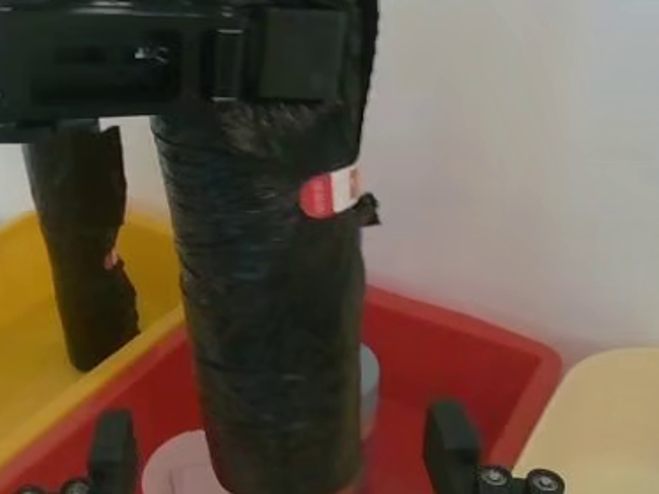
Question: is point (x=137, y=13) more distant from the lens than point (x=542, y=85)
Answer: No

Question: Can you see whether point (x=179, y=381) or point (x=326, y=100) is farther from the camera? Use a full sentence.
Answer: Between point (x=179, y=381) and point (x=326, y=100), the one lying at greater depth is point (x=179, y=381).

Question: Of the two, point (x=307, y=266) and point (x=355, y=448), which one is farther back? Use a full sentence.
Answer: Of point (x=307, y=266) and point (x=355, y=448), the one with the larger depth is point (x=355, y=448).

